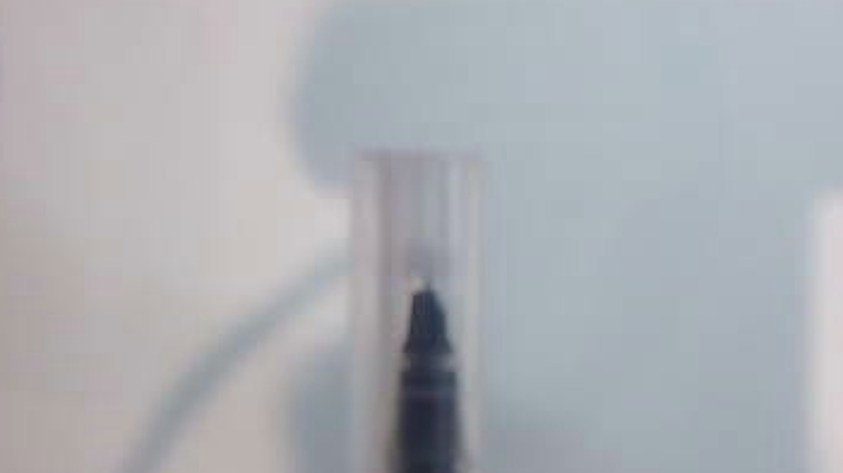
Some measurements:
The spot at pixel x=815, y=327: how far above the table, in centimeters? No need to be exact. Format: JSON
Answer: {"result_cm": 0}
